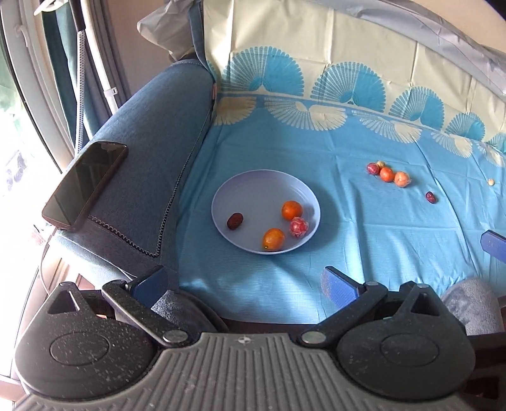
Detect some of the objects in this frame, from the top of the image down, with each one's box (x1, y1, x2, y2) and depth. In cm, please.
blue sofa armrest: [60, 60, 213, 290]; 29.0 cm
black smartphone: [42, 142, 128, 231]; 26.1 cm
pink wrapped candy: [366, 163, 381, 175]; 49.6 cm
small orange fruit: [379, 167, 395, 182]; 48.1 cm
light purple plate: [211, 170, 320, 255]; 45.7 cm
small orange fruit: [394, 171, 411, 188]; 45.9 cm
dried red date: [425, 191, 437, 204]; 44.0 cm
small orange fruit: [281, 200, 303, 221]; 40.8 cm
dried red date: [227, 213, 243, 230]; 40.6 cm
pink wrapped candy: [289, 217, 309, 238]; 38.6 cm
small orange fruit: [262, 228, 285, 251]; 36.7 cm

